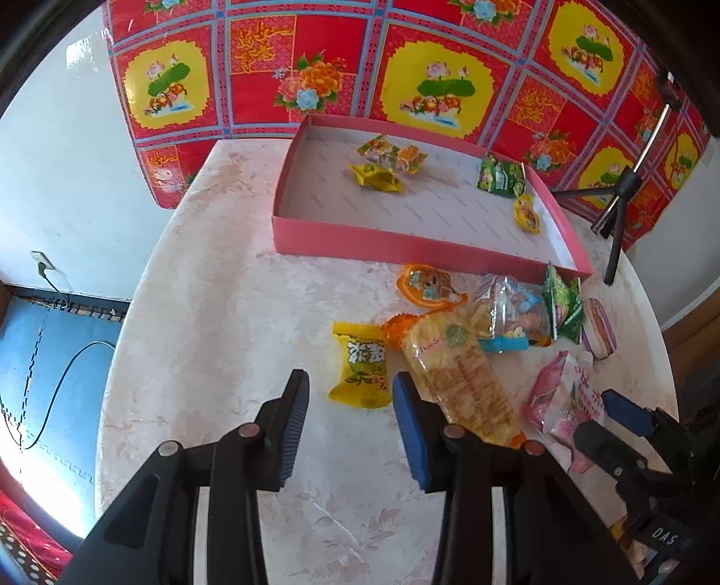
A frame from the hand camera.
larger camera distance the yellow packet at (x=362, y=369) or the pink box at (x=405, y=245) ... the pink box
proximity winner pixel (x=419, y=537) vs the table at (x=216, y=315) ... pixel (x=419, y=537)
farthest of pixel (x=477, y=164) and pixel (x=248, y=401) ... pixel (x=477, y=164)
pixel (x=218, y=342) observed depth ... 14 centimetres
